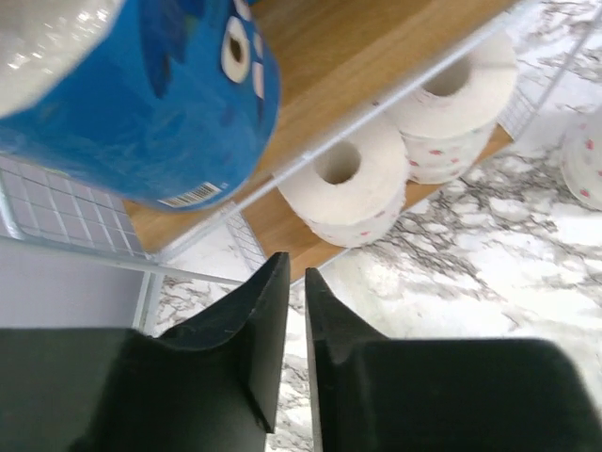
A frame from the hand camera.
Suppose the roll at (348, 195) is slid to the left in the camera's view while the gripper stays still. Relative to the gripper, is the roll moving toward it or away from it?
toward it
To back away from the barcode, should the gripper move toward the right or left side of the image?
right
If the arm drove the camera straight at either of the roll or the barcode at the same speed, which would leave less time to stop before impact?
the barcode
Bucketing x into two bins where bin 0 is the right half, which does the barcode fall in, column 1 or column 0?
column 1
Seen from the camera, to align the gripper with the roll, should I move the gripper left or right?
right
